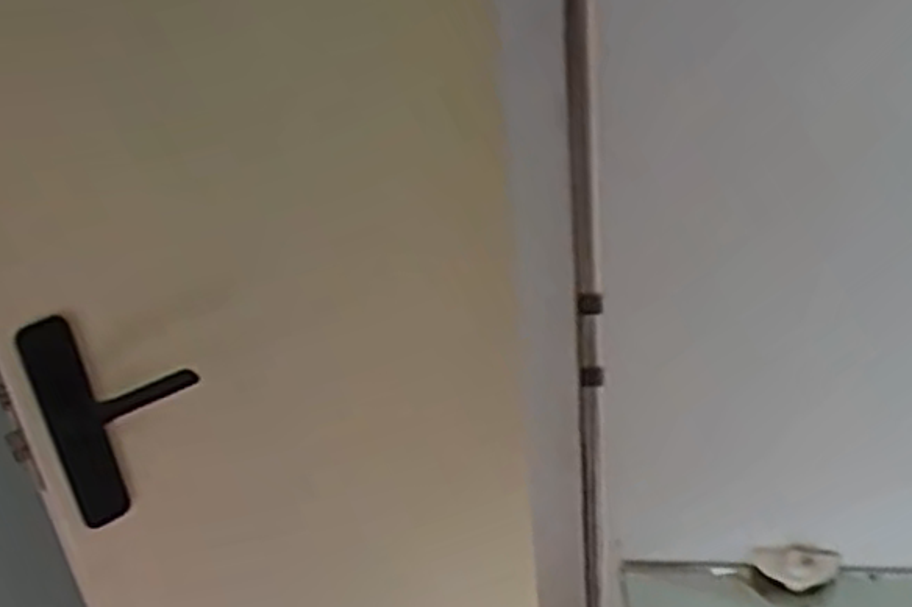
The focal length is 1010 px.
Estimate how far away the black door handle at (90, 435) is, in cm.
93.1
